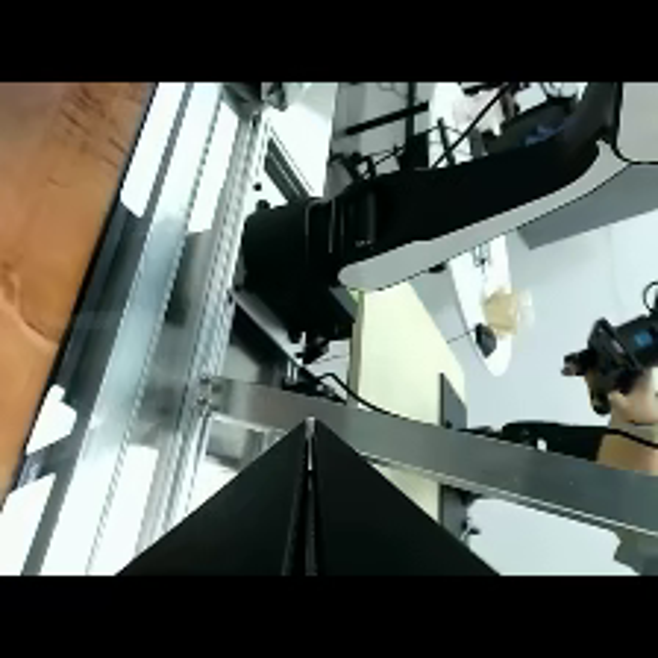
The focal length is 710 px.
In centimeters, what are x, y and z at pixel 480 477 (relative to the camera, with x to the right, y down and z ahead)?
(10.9, 8.6, 44.4)

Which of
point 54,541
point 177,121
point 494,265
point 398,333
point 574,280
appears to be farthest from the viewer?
point 574,280

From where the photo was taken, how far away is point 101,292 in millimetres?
545

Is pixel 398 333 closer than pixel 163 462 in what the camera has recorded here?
No

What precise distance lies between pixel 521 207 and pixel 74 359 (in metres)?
0.352

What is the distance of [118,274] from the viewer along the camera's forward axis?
22.03 inches

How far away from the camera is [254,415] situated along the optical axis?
0.546 metres

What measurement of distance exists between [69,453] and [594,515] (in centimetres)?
33.5

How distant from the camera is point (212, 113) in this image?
701mm

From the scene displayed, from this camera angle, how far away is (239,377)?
0.672m

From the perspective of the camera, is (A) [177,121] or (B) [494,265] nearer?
(A) [177,121]

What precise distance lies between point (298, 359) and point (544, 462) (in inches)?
14.19

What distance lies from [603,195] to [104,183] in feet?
4.670

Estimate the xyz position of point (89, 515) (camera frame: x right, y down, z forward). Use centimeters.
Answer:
(-14.7, 11.9, 47.9)

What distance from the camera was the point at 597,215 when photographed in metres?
1.765

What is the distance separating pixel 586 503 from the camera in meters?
0.407

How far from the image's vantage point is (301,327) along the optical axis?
73.5 cm

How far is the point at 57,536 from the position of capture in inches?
17.78

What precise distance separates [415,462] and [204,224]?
32.2 cm

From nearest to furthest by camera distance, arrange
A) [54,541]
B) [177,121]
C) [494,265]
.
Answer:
[54,541], [177,121], [494,265]

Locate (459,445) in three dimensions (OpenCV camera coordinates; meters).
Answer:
(0.101, 0.069, 0.466)

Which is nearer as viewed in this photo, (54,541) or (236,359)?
(54,541)

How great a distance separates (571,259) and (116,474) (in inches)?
120.80
